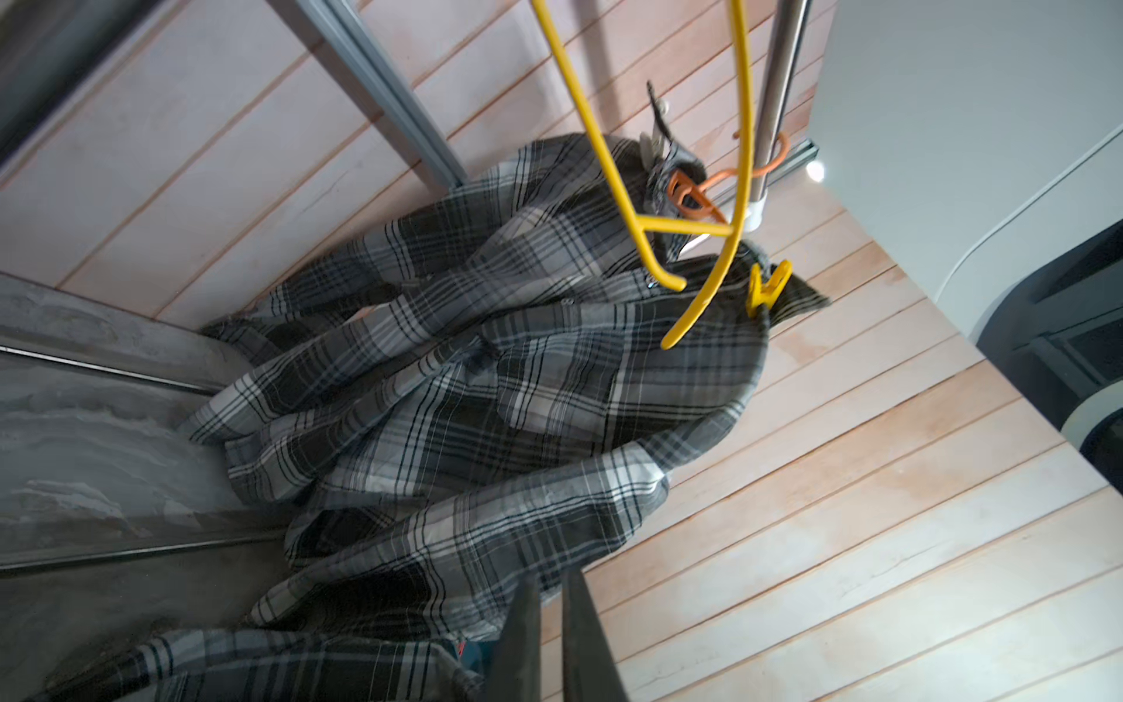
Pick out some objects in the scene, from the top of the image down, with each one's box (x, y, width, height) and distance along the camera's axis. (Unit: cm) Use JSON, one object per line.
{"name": "metal clothes rod", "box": [297, 0, 172, 188], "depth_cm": 33.3}
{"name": "metal clothes rod", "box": [749, 0, 62, 202], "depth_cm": 30.1}
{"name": "orange plastic hanger", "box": [667, 132, 123, 92], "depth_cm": 35.1}
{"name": "plaid shirt", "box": [39, 135, 787, 565], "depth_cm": 36.7}
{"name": "yellow clip", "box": [746, 260, 47, 56], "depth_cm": 28.6}

